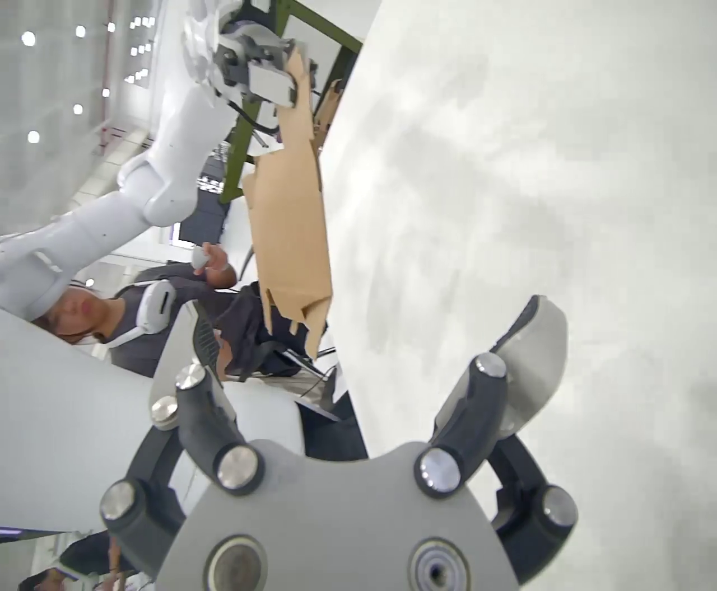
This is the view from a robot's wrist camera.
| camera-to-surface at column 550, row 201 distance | 206 mm |
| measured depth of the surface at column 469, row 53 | 293 mm |
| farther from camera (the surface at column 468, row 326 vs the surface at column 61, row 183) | The surface at column 61, row 183 |
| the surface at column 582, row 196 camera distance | 186 mm |
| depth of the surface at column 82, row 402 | 318 mm |
